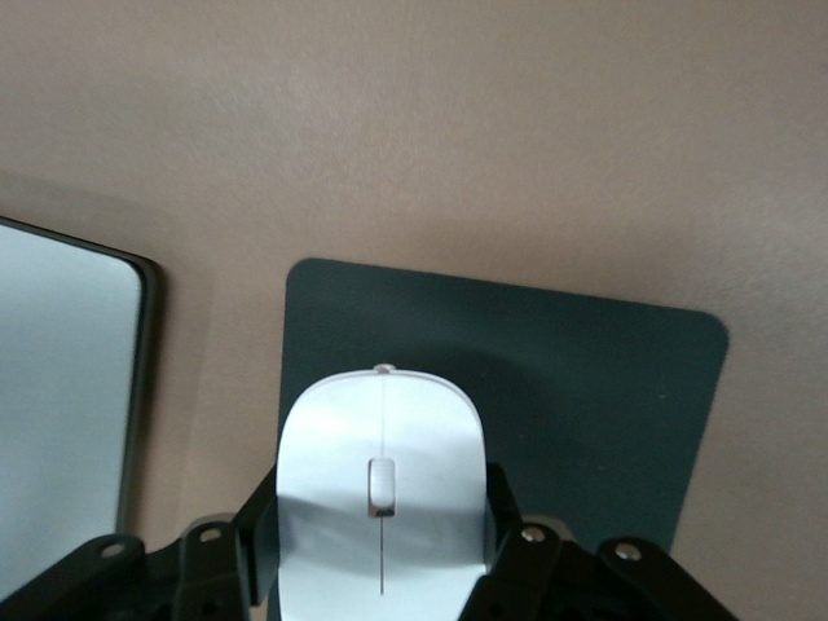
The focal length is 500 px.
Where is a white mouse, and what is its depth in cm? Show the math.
Location: (381, 465)
Edge pixels: (277, 492), (484, 492)
Size in pixels = 484 - 277 = 207 px
Physical size ≈ 5.3 cm
Depth = focal length * physical size / size in pixels = 500 * 5.3 / 207 = 12.8 cm
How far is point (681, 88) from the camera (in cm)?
16.4
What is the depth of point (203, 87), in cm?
18.2
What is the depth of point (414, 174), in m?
0.179
